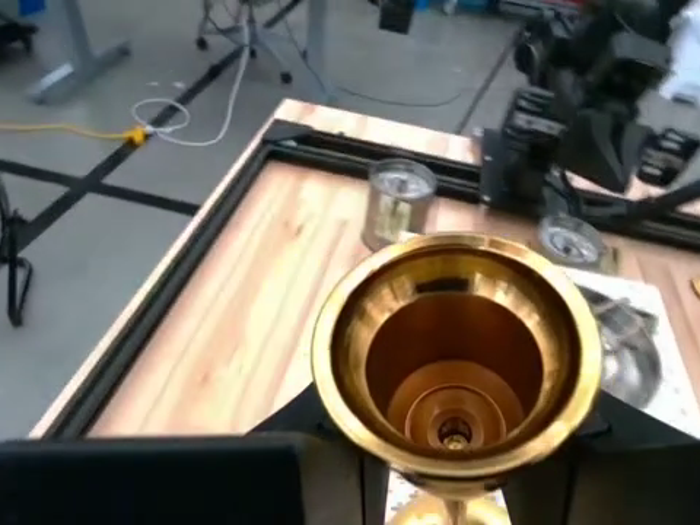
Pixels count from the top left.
> how far away is pixel (54,25) from the camera in this shot
I need it in meters. No need to be exact.
Roughly 3.0 m.
> So is pixel (483,53) further from the camera than 2 m, would you say? Answer yes or no.
Yes.
> 3 m — is pixel (26,286) closer than that to the camera? Answer yes or no.
Yes.
> I'd like to know which is nearer the camera: pixel (331,419) or pixel (35,105).
Pixel (331,419).
> Along the viewing direction, how far away is pixel (228,35) in meters? No need to be exact.
Roughly 3.1 m.
> Does the gap between the lens and pixel (153,123) exceed 5 m? Answer yes or no.
No.
> Quick check: how far is pixel (483,53) from pixel (228,35) in meters? No need to be exact.
Roughly 1.8 m.
